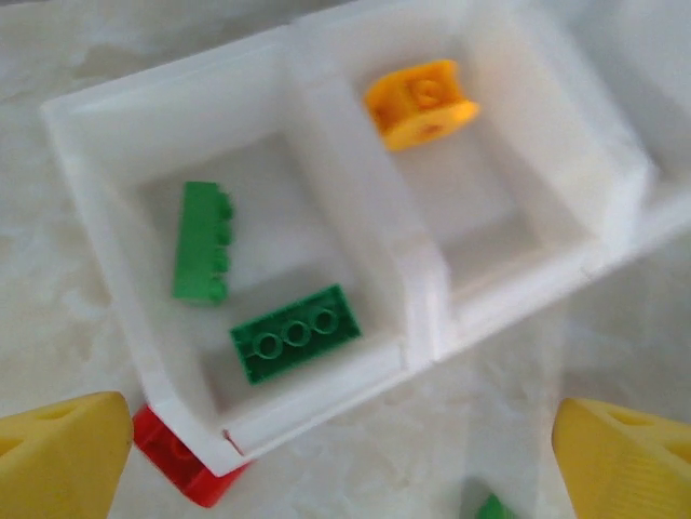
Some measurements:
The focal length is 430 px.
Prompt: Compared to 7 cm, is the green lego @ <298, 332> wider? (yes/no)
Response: no

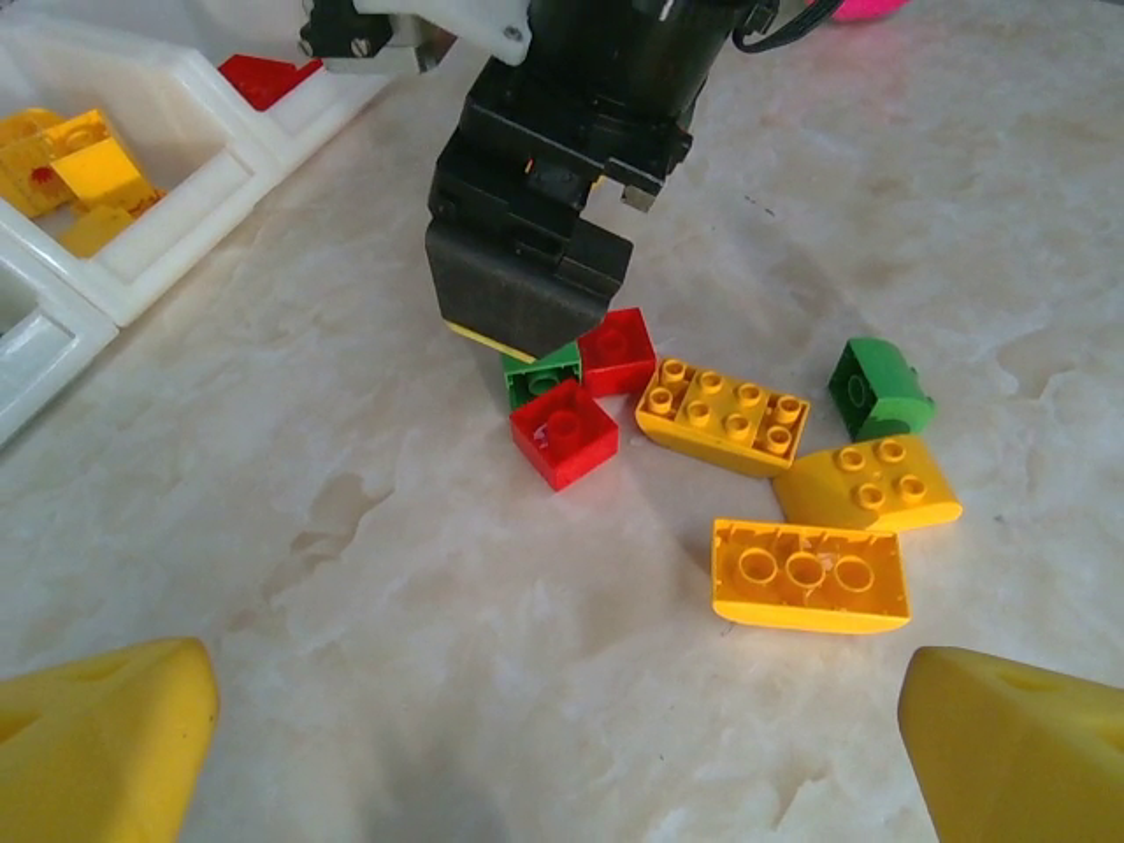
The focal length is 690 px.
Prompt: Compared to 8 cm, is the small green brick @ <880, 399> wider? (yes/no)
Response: no

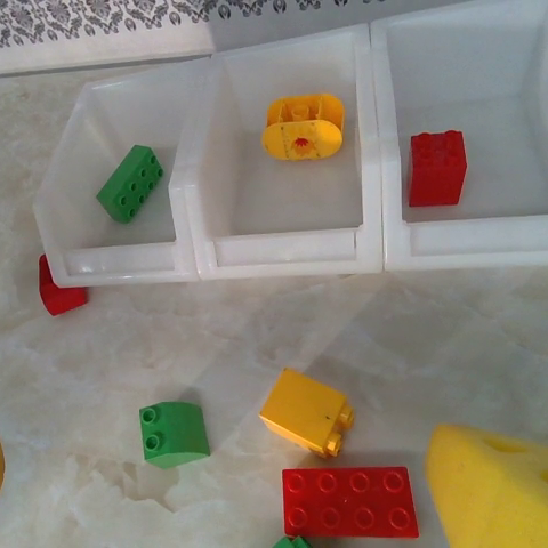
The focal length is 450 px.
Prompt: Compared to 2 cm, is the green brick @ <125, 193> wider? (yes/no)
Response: yes

